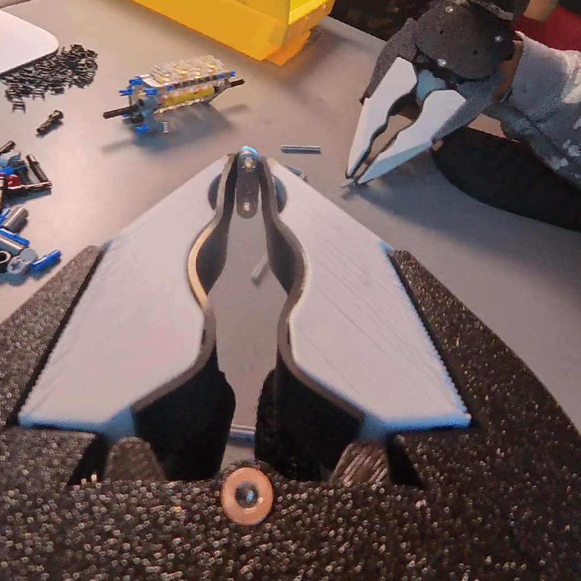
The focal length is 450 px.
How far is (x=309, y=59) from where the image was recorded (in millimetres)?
517

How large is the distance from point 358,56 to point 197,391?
62.6cm

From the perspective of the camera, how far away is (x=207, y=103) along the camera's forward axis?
0.370 m

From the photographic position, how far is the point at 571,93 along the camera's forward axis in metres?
0.399

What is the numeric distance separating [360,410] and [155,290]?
0.042 m

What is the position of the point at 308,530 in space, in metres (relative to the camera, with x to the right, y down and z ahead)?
(0.001, 0.025, 0.055)

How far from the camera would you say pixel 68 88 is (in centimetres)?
31.3

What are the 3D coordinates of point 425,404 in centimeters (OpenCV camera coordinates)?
(1.9, 1.5, 7.2)

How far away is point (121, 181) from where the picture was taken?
0.275m

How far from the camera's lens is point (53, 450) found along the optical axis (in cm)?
6.3

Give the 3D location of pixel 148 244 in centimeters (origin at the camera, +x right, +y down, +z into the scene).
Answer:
(-3.1, -1.1, 9.5)

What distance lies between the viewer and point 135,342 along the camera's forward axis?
7.6cm

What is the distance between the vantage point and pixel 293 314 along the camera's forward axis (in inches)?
3.29

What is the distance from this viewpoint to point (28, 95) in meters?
0.291

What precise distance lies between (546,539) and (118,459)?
0.171 ft
